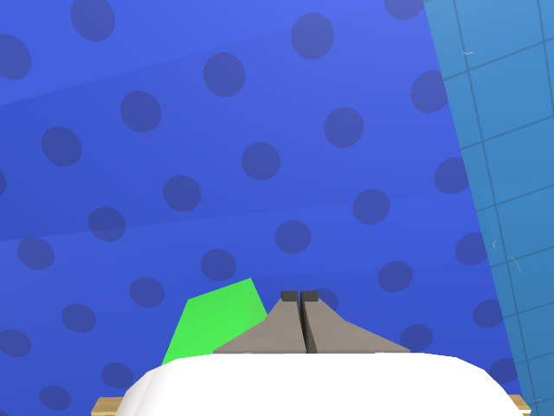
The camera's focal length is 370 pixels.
Please report the distance between the lens and the spot at pixel (x=9, y=226). Answer in millimeters. Return JSON.
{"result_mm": 184}
Depth to the spot at pixel (x=302, y=247), please. Answer in millimeters. Return JSON.
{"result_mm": 189}
Need to know if the spot at pixel (x=97, y=341) is further from the camera than the spot at pixel (x=412, y=105). Return JSON.
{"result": true}
Need depth of the spot at pixel (x=525, y=159) from the camera. Answer in millimeters. Return JSON.
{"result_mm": 179}
Where along the depth axis is the spot at pixel (x=437, y=113), counting from the camera (millimeters)? Return JSON.
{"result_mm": 169}
The spot at pixel (x=437, y=113) to the spot at pixel (x=412, y=105), how far (millimeters)? Return JSON.
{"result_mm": 13}
how far between the spot at pixel (x=97, y=341) and the spot at pixel (x=9, y=226)
Answer in millimeters. Return JSON.
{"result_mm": 76}
